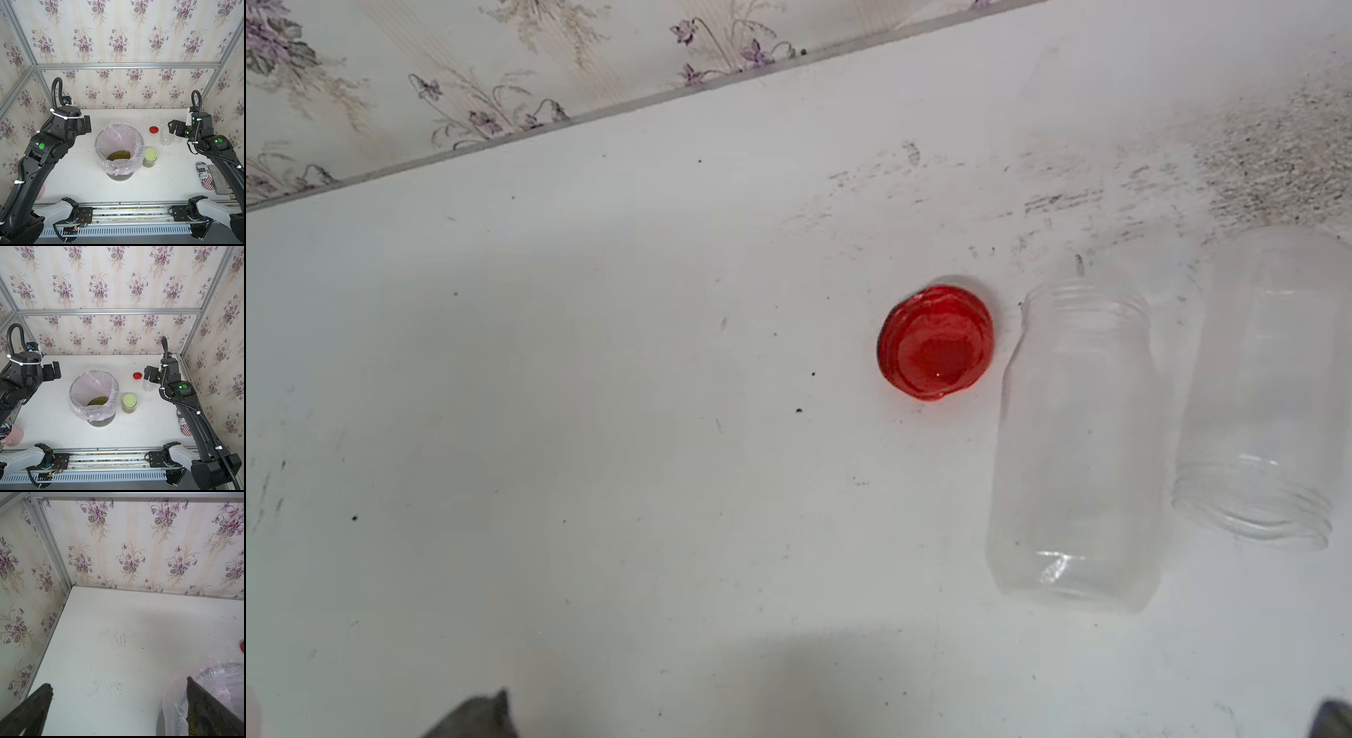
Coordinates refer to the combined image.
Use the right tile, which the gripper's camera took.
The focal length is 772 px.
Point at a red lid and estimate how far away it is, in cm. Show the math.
Location: (936, 340)
Edges: (881, 372), (991, 315)
Size in the image = √((991 - 881)² + (372 - 315)²) = 124 px
True size ≈ 6.7 cm
Distance from the camera = focal length · true size / size in the image = 772 · 6.7 / 124 = 41.7 cm
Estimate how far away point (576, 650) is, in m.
0.414
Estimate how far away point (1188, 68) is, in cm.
46.8
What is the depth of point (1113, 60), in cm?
48.5
